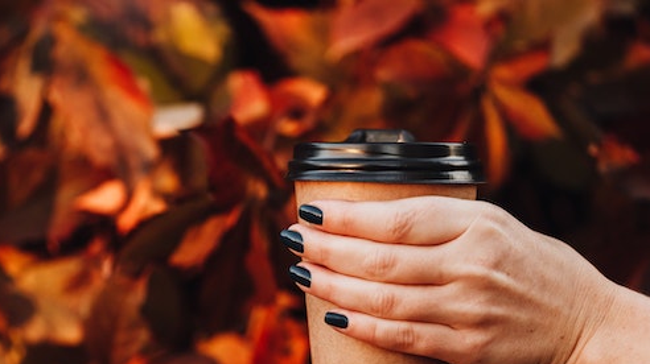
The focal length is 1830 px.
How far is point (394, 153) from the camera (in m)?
0.836
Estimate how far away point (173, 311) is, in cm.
98.8
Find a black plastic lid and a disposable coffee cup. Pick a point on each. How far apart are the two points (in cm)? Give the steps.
Black plastic lid: at (386, 160), depth ≈ 83.6 cm
Disposable coffee cup: at (378, 182), depth ≈ 83.5 cm
Offset in the image plane ≈ 1.1 cm
Depth offset = 83.6 - 83.5 = 0.1 cm
Total distance = √(offset in the image plane² + depth offset²) = √(1.1² + 0.1²) = 1.1 cm
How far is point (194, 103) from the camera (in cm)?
108.7
